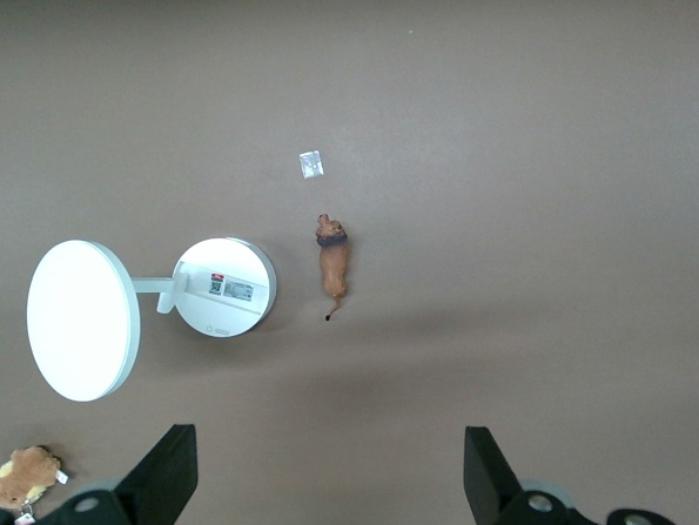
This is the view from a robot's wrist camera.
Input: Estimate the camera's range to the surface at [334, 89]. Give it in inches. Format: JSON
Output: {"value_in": 21.4}
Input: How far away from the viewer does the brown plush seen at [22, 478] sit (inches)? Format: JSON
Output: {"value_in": 22.5}
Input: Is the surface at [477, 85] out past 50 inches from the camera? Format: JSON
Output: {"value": false}
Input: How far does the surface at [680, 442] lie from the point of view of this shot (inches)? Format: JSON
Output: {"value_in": 21.6}
